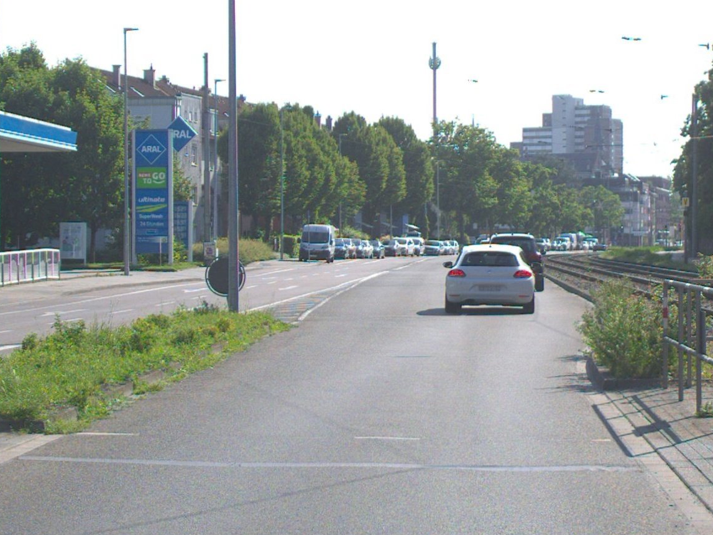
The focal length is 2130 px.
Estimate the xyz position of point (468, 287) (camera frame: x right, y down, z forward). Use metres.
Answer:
(2.20, 0.38, 41.81)

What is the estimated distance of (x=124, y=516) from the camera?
11.5 meters

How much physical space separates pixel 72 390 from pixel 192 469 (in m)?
3.97

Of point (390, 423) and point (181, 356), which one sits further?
point (181, 356)

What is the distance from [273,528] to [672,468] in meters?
3.98

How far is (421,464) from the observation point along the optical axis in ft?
46.2

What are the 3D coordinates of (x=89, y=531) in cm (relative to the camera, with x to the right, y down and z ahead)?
(-135, 133, 1081)

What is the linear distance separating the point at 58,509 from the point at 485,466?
3.44 m

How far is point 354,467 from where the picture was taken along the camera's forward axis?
13.8 metres

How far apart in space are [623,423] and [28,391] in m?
4.83

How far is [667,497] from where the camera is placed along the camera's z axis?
12.4m

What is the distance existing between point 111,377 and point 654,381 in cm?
538

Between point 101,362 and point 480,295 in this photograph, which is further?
point 480,295

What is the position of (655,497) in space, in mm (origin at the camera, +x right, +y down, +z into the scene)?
(1742, 1330, 12402)

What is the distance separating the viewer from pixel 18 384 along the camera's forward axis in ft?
57.6

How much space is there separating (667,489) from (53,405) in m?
5.37

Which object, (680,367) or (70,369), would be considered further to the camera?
(680,367)

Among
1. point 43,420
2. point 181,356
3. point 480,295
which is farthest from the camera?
point 480,295

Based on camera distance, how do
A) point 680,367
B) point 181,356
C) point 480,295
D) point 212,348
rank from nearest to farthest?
1. point 680,367
2. point 181,356
3. point 212,348
4. point 480,295

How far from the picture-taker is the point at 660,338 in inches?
844

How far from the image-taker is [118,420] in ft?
56.3

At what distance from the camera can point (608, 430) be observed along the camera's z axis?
16.7m

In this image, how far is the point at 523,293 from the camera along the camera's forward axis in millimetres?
41593
